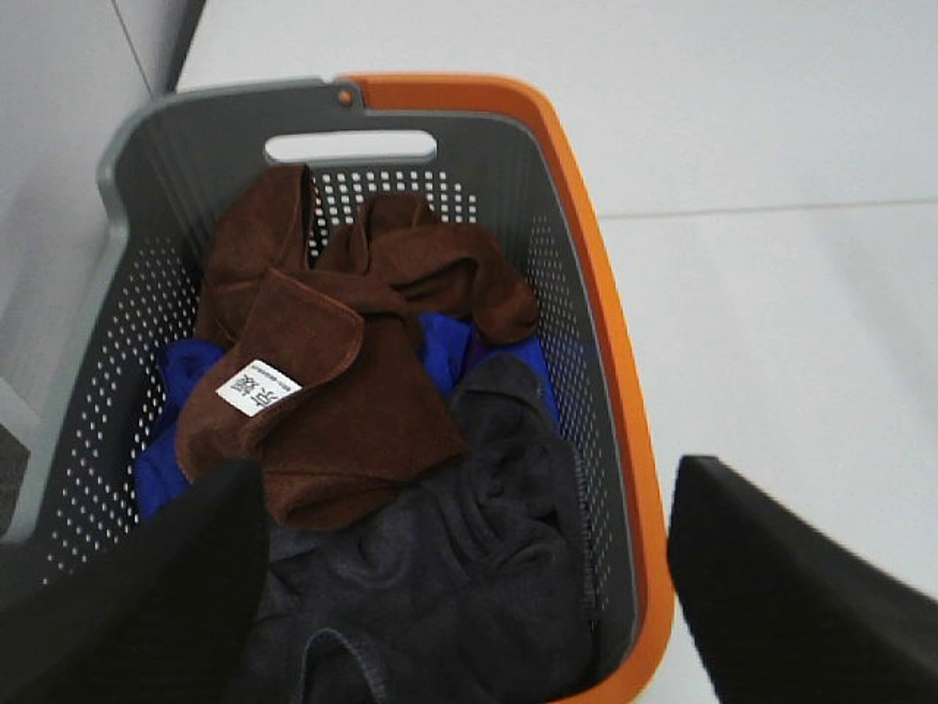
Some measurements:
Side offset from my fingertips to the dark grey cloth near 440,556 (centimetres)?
1 to the left

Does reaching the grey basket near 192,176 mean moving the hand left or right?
left

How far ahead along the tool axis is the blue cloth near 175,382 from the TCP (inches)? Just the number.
11

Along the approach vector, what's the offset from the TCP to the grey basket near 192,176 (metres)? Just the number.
0.38

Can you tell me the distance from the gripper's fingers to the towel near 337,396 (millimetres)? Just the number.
263

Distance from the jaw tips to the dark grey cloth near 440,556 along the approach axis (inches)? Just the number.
8

